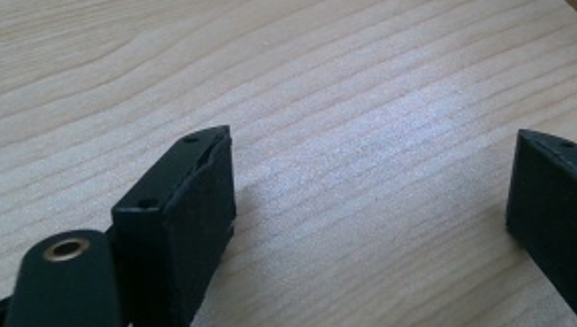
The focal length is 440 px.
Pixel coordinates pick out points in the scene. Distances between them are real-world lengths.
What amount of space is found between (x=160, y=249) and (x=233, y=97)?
0.214 feet

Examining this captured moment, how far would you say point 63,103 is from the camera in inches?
5.01

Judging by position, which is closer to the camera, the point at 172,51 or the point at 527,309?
the point at 527,309

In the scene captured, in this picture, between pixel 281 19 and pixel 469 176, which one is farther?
pixel 281 19

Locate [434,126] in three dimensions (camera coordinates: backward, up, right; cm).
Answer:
(-11.5, 1.0, 4.0)

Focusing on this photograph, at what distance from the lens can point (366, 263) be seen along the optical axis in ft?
0.331

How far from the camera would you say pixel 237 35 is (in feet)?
0.439

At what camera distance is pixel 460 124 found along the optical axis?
11.4 cm

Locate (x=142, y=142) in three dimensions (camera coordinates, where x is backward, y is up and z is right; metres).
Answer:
(-0.120, 0.006, -0.038)

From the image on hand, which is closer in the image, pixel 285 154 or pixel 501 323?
pixel 501 323

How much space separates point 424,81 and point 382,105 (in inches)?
0.59

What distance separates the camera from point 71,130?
12.3cm

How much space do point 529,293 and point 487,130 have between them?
42 millimetres

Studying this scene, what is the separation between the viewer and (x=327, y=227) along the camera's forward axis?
0.346 ft

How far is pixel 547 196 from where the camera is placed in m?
0.075

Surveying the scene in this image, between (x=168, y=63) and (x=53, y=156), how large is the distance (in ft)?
0.129

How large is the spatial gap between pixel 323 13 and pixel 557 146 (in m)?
0.083

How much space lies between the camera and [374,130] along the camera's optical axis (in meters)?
0.116

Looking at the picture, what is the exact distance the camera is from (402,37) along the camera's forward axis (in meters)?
0.129

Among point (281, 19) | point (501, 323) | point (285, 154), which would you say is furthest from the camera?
point (281, 19)

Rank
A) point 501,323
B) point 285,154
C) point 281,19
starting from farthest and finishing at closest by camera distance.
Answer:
point 281,19
point 285,154
point 501,323

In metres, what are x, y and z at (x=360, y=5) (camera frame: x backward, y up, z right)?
(-0.136, 0.051, 0.023)

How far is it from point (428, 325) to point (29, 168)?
105 mm
